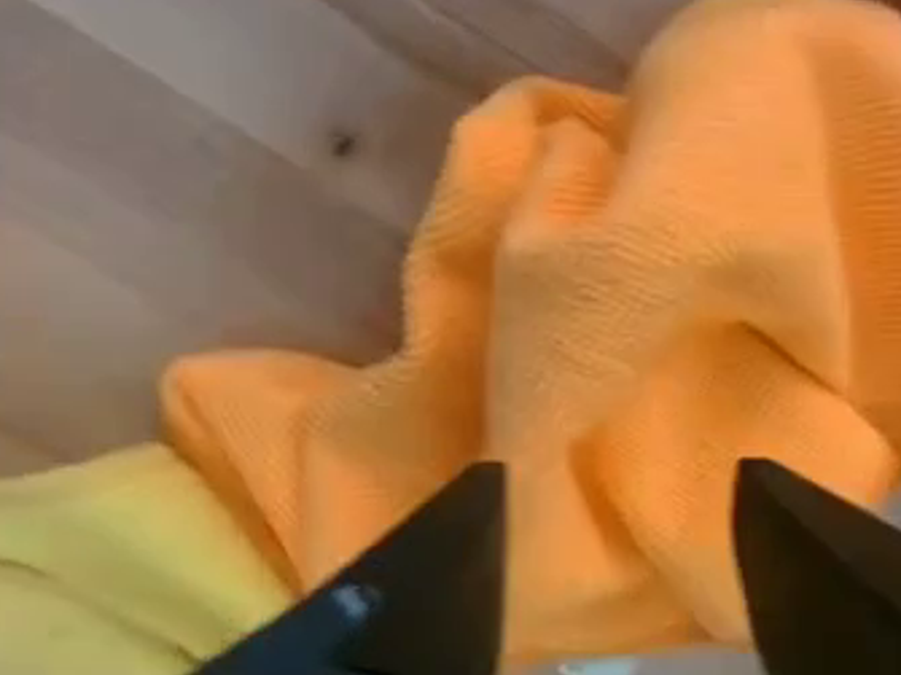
> To drop the central orange cloth located at (722, 270) out of the shot soonest, which way should the camera pan, left or right?
Left.
> Suppose the robot wants the towel located at (76, 574) to leave its view as fast as possible. Should it rotate the camera right or left?
Right.
> Trimming one side off the image so that the towel located at (76, 574) stays in, which side goes, the right or left?
Right.
